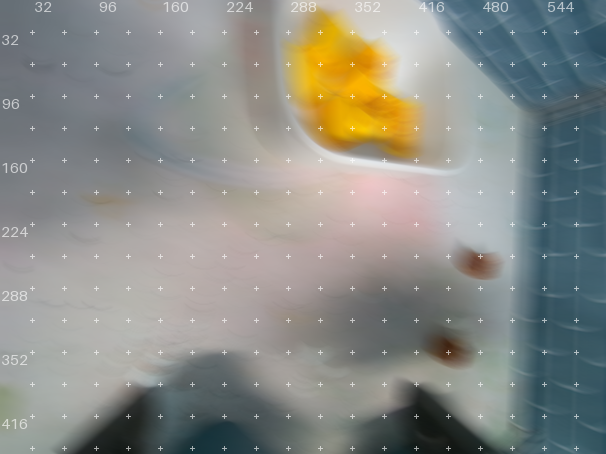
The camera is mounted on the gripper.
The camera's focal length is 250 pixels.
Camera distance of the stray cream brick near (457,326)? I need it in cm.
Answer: 41.5
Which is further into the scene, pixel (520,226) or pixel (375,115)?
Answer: pixel (520,226)
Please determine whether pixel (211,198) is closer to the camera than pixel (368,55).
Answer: yes
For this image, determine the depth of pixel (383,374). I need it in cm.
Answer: 33.5
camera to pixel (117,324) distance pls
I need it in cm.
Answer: 16.8
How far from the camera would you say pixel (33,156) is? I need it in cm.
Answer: 14.9
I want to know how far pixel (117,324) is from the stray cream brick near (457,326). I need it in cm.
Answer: 45.6
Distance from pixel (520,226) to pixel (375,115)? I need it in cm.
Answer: 54.8
